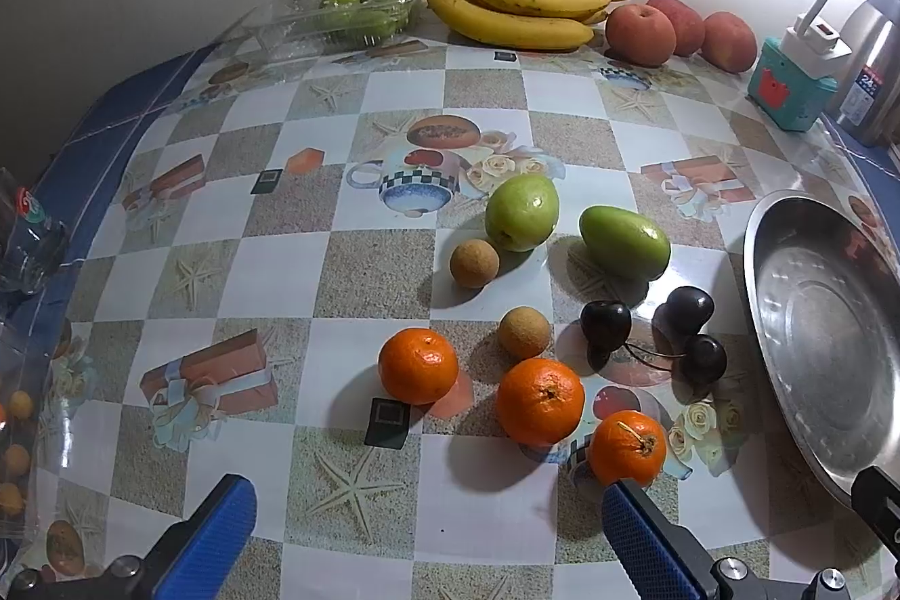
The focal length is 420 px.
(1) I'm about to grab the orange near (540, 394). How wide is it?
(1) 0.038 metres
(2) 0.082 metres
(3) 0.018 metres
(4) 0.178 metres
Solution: 1
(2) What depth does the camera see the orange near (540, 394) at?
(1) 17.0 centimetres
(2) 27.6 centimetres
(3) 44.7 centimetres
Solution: 1
